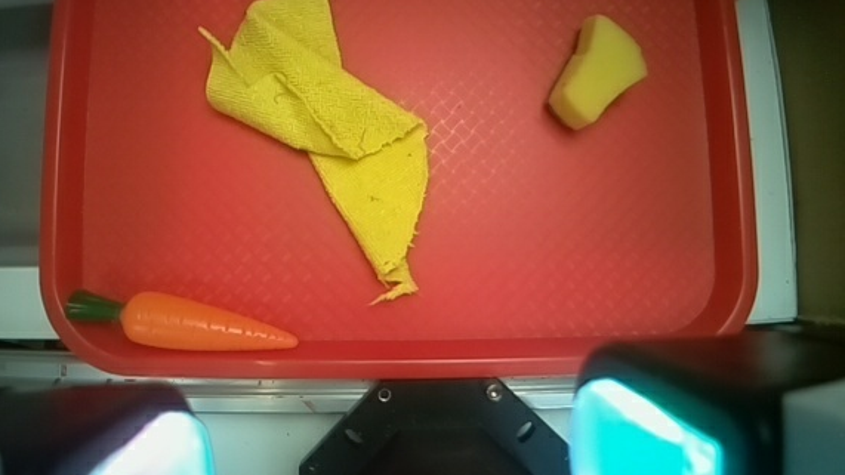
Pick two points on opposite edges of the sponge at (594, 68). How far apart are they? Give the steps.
Real size ≈ 6.6 cm
Opposite edges: (552, 111), (629, 34)
Size in the image = √((629 − 552)² + (111 − 34)²) = 109 px
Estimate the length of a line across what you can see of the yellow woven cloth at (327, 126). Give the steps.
Real size ≈ 16.4 cm
Opposite edges: (246, 15), (412, 242)
Size in the image = √((412 − 246)² + (242 − 15)²) = 281 px
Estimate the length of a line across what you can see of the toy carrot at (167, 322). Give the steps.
Real size ≈ 13.1 cm
Opposite edges: (67, 302), (292, 347)
Size in the image = √((292 − 67)² + (347 − 302)²) = 229 px
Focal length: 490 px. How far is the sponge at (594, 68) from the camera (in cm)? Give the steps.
Distance = focal length × real size ÷ size in the image = 490 × 6.6 ÷ 109 = 29.7 cm
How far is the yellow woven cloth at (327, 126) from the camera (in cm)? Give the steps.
Distance = focal length × real size ÷ size in the image = 490 × 16.4 ÷ 281 = 28.6 cm
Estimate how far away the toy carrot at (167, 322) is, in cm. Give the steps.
Distance = focal length × real size ÷ size in the image = 490 × 13.1 ÷ 229 = 28.0 cm
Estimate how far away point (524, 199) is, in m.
0.293
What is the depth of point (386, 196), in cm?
28.4
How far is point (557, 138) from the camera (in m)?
0.296
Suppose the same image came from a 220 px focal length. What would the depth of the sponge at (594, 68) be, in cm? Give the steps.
Distance = focal length × real size ÷ size in the image = 220 × 6.6 ÷ 109 = 13.3 cm
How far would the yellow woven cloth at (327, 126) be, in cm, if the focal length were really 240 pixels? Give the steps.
Distance = focal length × real size ÷ size in the image = 240 × 16.4 ÷ 281 = 14.0 cm
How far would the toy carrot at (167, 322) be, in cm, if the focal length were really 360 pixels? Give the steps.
Distance = focal length × real size ÷ size in the image = 360 × 13.1 ÷ 229 = 20.6 cm
